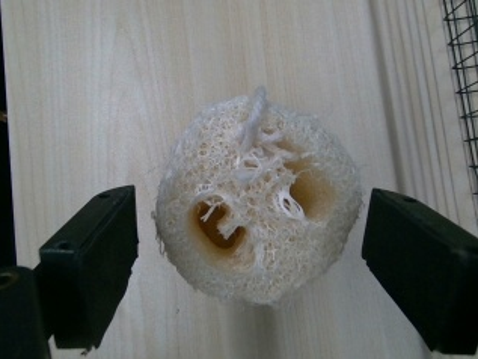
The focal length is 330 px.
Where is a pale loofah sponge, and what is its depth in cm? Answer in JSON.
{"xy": [260, 199], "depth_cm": 9.5}
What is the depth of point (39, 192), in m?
0.182
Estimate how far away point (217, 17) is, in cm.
18.4
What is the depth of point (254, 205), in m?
0.095
